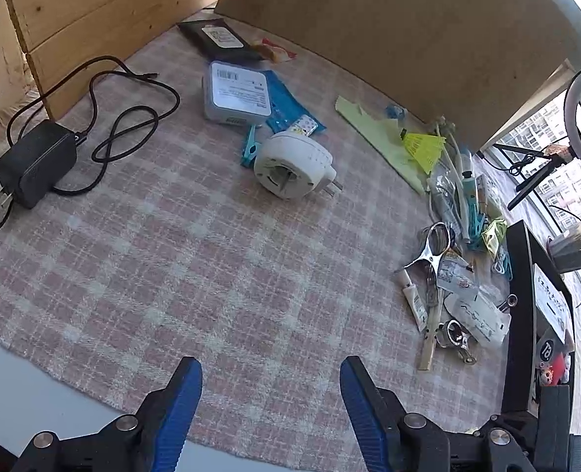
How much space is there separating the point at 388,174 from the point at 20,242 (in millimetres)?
390

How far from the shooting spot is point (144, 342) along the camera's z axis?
17.9cm

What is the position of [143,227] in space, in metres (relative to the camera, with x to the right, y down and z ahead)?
(-0.112, -0.009, 0.213)

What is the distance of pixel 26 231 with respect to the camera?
17.0cm

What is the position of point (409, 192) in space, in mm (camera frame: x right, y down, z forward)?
(152, -59, 367)

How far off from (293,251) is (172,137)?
15.5 centimetres

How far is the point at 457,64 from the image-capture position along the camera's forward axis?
39.0 centimetres

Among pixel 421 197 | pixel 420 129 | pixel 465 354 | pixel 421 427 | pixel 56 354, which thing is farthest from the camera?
pixel 420 129

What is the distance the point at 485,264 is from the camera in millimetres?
388

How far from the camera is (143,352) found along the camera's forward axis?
17.5 centimetres

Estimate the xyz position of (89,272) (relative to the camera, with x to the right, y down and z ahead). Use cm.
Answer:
(-14.4, 2.2, 18.2)

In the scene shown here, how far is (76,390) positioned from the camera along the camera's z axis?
0.474 feet

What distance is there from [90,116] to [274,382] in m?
0.295

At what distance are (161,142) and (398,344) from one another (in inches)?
11.45

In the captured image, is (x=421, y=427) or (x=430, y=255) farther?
(x=430, y=255)

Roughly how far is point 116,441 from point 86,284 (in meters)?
0.160

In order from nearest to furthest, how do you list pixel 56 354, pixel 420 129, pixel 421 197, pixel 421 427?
pixel 421 427, pixel 56 354, pixel 421 197, pixel 420 129

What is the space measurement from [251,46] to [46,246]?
1.173ft

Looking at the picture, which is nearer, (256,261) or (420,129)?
(256,261)

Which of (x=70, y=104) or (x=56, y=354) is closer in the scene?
(x=56, y=354)

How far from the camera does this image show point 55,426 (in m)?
0.126

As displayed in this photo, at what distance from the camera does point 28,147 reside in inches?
6.22

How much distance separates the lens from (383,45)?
15.98 inches
